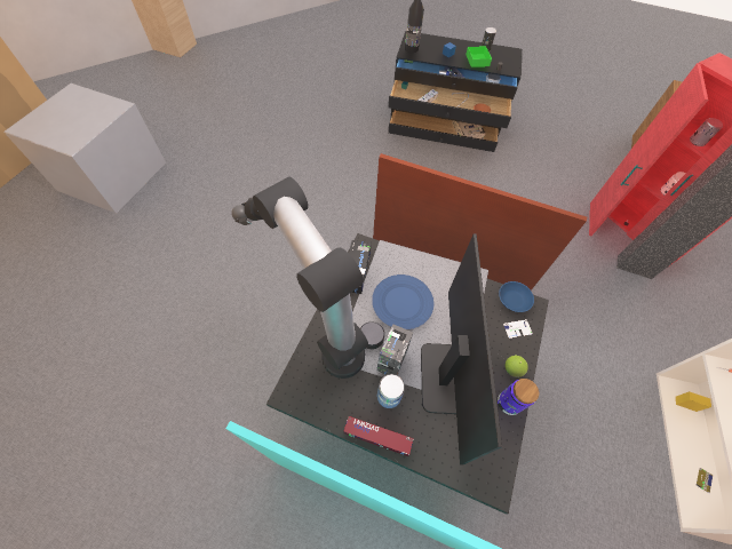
1. nearer the camera? the spot at pixel (363, 430) or the card at (517, 328)
[A] the spot at pixel (363, 430)
[B] the card at (517, 328)
[A] the spot at pixel (363, 430)
2. Where along the depth axis is the box at (394, 350), counting from the camera?
[A] 7.8 feet
[B] 16.7 feet
[C] 3.7 feet
[C] 3.7 feet
3. As seen in the photo, which lies farther from the camera: the spot at pixel (69, 431) or the plate at (403, 301)?
[A] the spot at pixel (69, 431)
[B] the plate at (403, 301)
[A] the spot at pixel (69, 431)
4. The spot at pixel (334, 240) vs the spot at pixel (379, 341): is the first one farther from the camera?
[A] Yes
[B] No
[A] Yes
5. the can at (390, 390) vs the spot at pixel (722, 176), which is further away
[A] the can at (390, 390)
[B] the spot at pixel (722, 176)
[B] the spot at pixel (722, 176)
6. nearer the camera? the spot at pixel (451, 373) or the spot at pixel (438, 544)
[A] the spot at pixel (438, 544)
[B] the spot at pixel (451, 373)
[B] the spot at pixel (451, 373)
